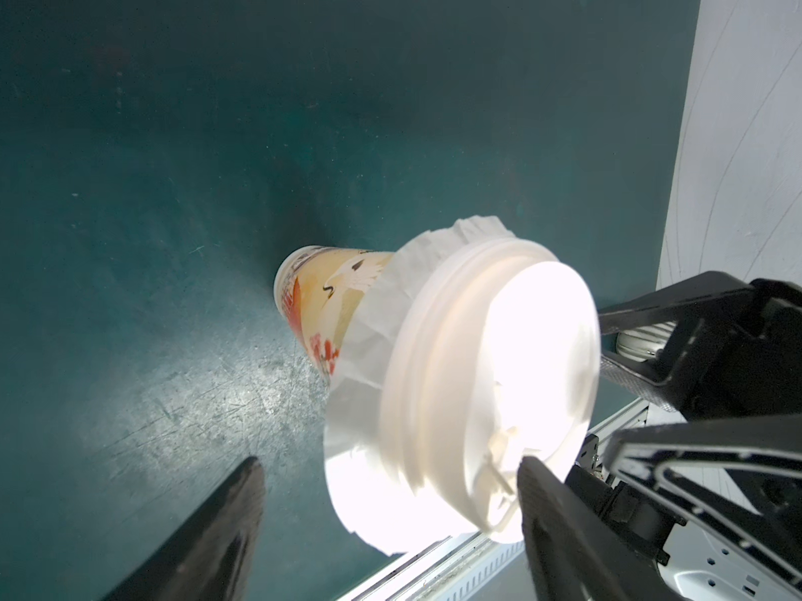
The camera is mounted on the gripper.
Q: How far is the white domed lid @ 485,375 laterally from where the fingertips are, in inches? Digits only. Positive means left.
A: -1.0
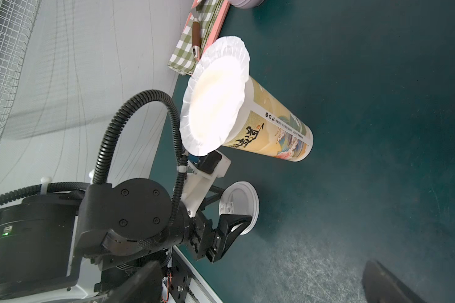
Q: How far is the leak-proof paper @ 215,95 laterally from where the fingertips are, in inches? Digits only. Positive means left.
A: +1.7
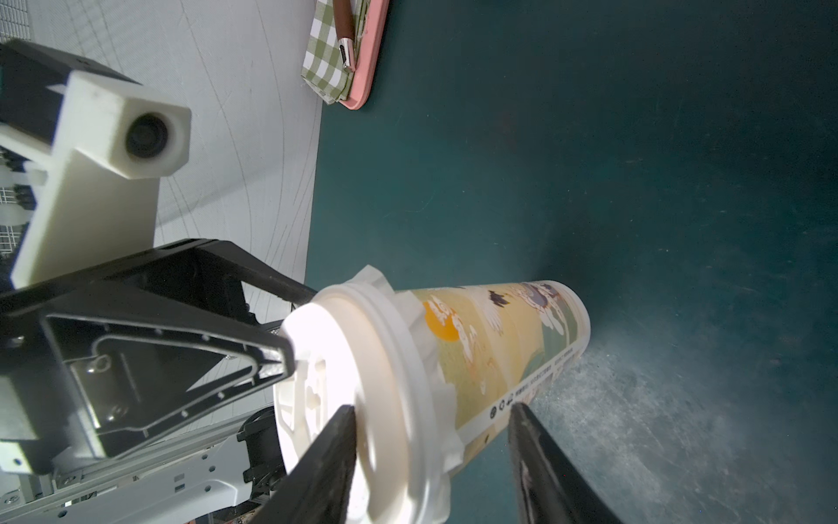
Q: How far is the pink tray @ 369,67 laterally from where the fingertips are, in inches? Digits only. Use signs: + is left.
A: +3.0
